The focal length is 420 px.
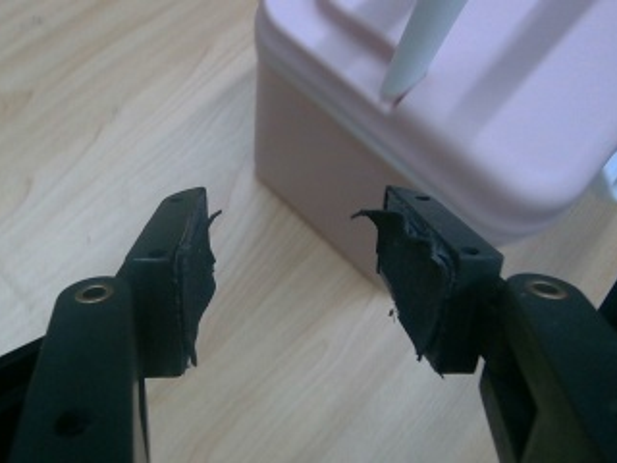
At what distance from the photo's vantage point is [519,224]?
17.4 centimetres

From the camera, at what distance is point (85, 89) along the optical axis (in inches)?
12.30

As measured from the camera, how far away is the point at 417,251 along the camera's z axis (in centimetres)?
9.7

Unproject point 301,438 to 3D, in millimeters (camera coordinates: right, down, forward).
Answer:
(-5, 127, 255)

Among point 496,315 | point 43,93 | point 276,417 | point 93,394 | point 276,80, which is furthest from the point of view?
point 43,93

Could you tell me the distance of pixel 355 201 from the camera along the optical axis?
228 millimetres

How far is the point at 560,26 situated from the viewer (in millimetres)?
196

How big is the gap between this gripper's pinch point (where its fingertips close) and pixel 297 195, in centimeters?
17.0

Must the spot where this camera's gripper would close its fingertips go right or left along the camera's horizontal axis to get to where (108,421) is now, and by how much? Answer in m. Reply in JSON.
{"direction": "left", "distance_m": 0.018}

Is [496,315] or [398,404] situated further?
[398,404]

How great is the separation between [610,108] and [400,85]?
0.092m

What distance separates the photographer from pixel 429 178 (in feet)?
0.588

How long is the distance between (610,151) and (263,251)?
0.195 m

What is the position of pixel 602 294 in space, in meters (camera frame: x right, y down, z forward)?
(0.211, 0.045, 0.323)

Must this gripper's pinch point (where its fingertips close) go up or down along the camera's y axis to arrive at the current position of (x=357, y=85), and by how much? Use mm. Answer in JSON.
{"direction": "up", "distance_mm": 56}

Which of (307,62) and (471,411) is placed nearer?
(307,62)

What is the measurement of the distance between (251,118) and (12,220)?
18.8 cm

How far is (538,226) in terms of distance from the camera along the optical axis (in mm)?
177

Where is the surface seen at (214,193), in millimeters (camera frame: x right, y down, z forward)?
(-69, -27, 300)

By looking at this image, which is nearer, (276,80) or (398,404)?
(276,80)

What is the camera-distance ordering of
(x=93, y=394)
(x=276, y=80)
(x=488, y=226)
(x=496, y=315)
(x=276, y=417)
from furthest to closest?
(x=276, y=417) > (x=276, y=80) > (x=488, y=226) > (x=496, y=315) > (x=93, y=394)

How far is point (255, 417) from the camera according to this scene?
255 mm

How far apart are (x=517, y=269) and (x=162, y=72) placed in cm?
31.2

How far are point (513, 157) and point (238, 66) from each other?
0.244 meters

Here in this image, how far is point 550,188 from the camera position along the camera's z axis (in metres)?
0.170

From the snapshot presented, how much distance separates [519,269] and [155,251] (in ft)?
0.993

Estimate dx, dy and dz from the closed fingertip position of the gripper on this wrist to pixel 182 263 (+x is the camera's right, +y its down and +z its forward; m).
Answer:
(-0.019, 0.011, -0.027)
